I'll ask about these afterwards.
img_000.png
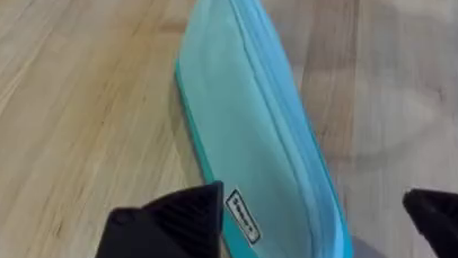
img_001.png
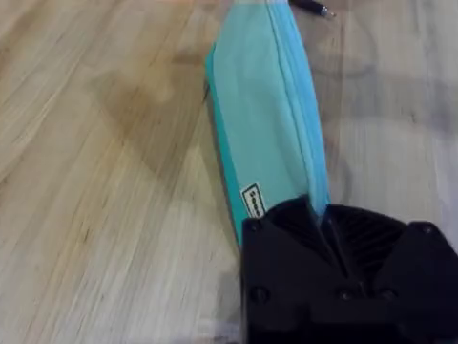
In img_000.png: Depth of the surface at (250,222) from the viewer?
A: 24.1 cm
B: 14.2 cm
A
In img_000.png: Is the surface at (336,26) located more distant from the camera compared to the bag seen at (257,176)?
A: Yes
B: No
A
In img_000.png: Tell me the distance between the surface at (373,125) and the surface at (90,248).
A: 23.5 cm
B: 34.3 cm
A
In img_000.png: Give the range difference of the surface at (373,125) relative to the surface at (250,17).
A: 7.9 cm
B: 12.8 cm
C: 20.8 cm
A
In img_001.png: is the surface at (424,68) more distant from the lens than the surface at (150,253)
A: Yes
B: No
A
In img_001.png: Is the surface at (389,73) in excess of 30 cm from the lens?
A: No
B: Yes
B
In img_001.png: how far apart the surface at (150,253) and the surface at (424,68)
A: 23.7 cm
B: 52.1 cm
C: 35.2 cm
C
